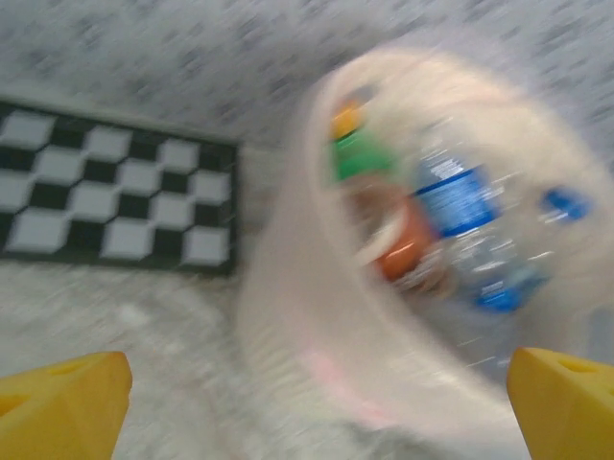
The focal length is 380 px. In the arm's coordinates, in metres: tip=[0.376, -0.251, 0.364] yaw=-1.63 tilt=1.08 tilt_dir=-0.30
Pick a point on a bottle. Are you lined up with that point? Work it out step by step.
Bottle: at (455, 192)
Going straight down, the gripper lands at: (169, 446)
Gap right in the image ≈ 0.139 m
Gap up in the image ≈ 0.153 m
Image right, in the arm's axes = (cos(yaw), sin(yaw)) = (cos(-1.63), sin(-1.63)) = (-0.059, -0.998)
Image up, in the arm's axes = (-sin(yaw), cos(yaw)) = (0.998, -0.059)
Move = gap right × image right + gap up × image up = 0.139 × (-0.059, -0.998) + 0.153 × (0.998, -0.059) = (0.144, -0.148) m
Goal = tip + move = (0.376, -0.251) + (0.144, -0.148) = (0.520, -0.399) m
Length of the move = √(0.144² + (-0.148)²) = 0.206 m
Lined up (within 0.02 m)? 0.206 ≥ 0.02, so no
